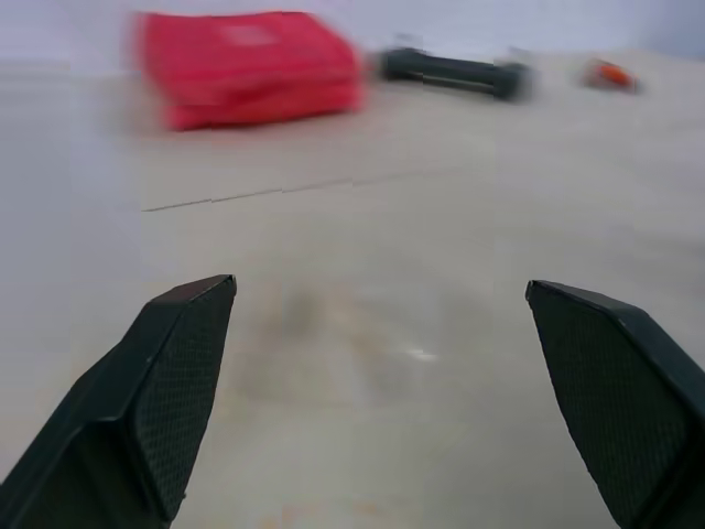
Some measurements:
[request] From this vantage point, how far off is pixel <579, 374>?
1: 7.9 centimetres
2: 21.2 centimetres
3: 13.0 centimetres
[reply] 1
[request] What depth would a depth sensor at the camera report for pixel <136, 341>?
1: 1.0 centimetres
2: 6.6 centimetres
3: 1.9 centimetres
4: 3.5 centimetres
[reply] 2
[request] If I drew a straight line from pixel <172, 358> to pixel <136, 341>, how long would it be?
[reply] 0.6 centimetres
